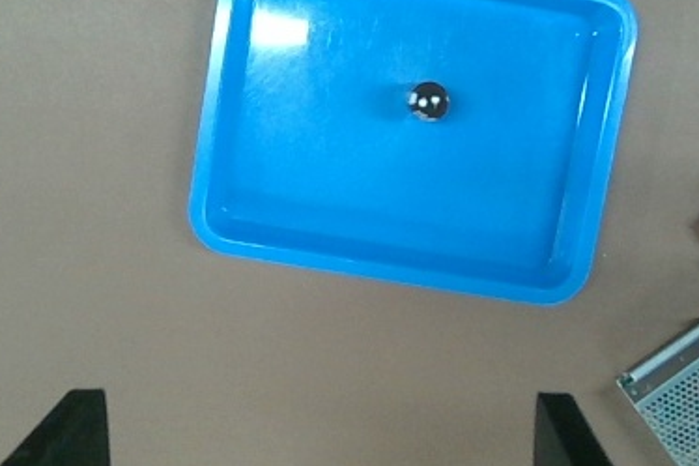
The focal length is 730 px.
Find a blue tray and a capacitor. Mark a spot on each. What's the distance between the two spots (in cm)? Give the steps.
Blue tray: pixel (399, 266), depth ≈ 59.6 cm
Capacitor: pixel (427, 100), depth ≈ 55.6 cm
Offset across the image ≈ 13.5 cm
Depth offset = 59.6 - 55.6 = 4.0 cm
Straight-line distance = √(offset across the image² + depth offset²) = √(13.5² + 4.0²) = 14.1 cm
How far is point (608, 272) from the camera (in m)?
0.631
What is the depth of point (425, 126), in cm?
61.2
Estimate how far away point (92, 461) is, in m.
0.144
